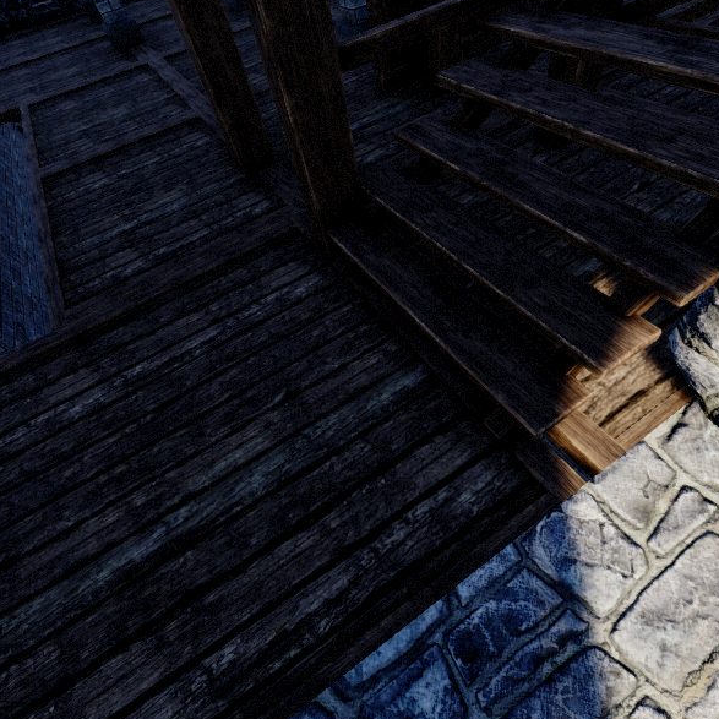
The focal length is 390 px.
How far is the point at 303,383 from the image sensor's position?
2.38 meters

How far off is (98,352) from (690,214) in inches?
168

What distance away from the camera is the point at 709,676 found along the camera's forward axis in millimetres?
1311

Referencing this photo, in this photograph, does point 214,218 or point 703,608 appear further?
point 214,218

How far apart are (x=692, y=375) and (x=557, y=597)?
1160mm

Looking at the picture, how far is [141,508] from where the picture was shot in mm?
2078

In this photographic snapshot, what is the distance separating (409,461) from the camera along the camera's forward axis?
1985 millimetres

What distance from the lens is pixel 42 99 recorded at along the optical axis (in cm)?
645

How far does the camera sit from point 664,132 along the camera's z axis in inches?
67.5

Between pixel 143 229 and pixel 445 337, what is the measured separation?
317 centimetres

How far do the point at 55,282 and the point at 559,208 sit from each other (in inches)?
150

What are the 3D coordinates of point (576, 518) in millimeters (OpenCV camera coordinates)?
(944, 693, 1668)

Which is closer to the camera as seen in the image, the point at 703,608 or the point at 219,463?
the point at 703,608

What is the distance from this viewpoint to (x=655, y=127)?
1.75 metres

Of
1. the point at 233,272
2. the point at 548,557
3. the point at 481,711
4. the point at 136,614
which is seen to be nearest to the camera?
the point at 481,711

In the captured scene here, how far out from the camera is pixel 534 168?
2.09 meters

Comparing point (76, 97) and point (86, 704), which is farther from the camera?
point (76, 97)

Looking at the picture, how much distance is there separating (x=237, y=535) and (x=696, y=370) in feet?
7.42

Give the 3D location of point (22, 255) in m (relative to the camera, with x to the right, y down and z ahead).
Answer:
(-5.92, -1.83, 7.11)

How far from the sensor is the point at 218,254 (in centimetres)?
324

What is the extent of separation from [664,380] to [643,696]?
4.64 feet

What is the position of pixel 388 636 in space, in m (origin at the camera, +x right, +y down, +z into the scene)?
(0.12, 1.10, 1.54)

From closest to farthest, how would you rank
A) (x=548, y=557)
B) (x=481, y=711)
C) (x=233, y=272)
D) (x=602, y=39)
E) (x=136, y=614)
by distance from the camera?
(x=481, y=711)
(x=548, y=557)
(x=136, y=614)
(x=602, y=39)
(x=233, y=272)
